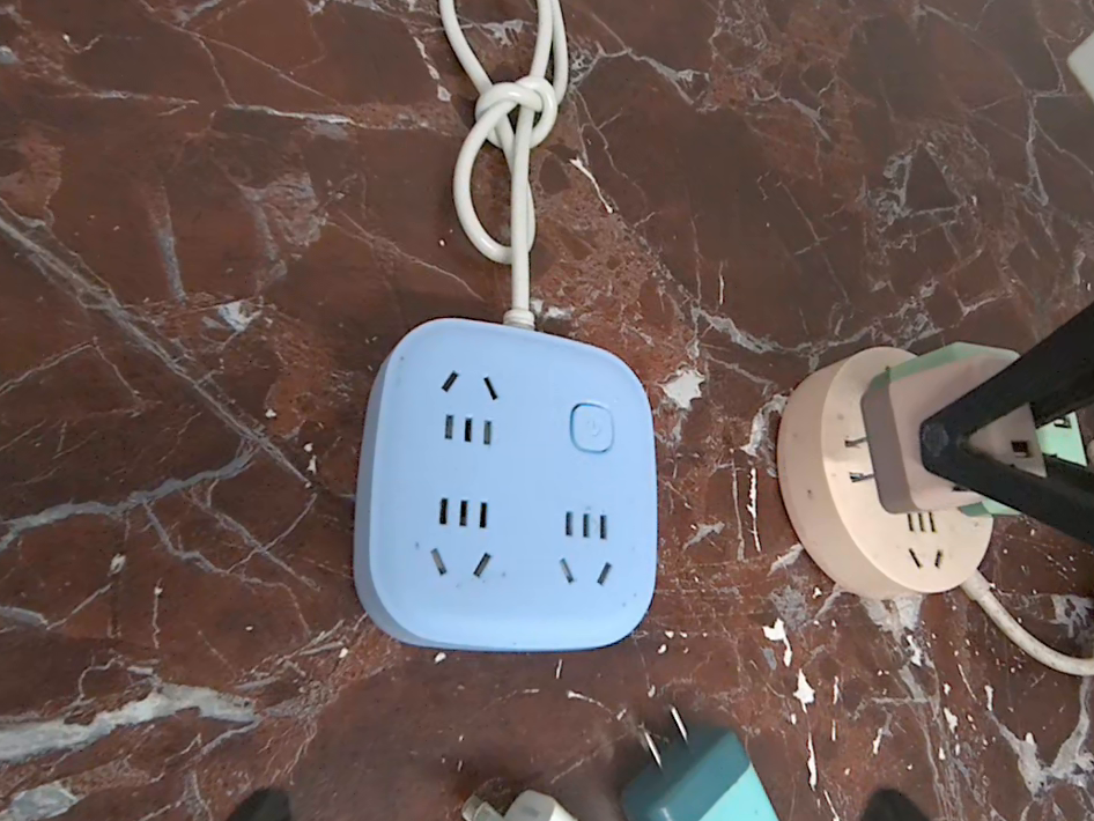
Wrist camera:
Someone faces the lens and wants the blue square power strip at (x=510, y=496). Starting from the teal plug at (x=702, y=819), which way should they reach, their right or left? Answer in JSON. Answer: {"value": "right"}
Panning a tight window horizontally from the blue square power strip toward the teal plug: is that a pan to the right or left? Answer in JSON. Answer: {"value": "right"}
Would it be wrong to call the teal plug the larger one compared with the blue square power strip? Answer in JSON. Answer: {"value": "yes"}
